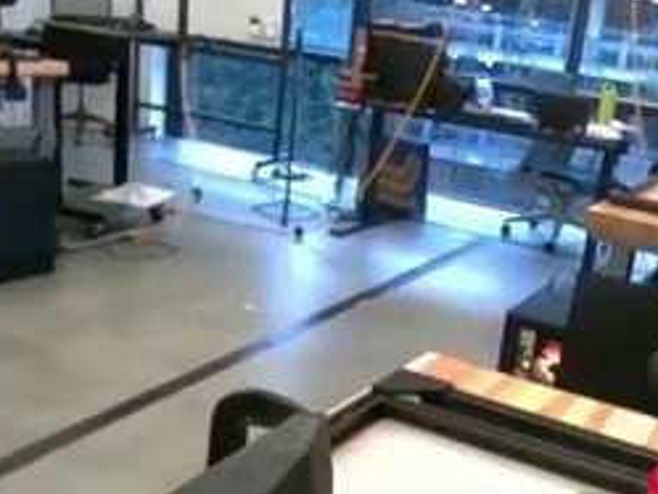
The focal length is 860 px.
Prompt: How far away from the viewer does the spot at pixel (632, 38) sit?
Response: 176.3 inches

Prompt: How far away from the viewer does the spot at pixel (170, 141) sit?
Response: 227.7 inches

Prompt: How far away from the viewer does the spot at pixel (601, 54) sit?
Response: 179.4 inches

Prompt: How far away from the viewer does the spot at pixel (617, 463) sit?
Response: 28.3 inches

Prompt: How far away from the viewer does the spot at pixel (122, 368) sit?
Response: 114.7 inches

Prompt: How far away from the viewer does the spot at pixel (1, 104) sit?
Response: 156.5 inches

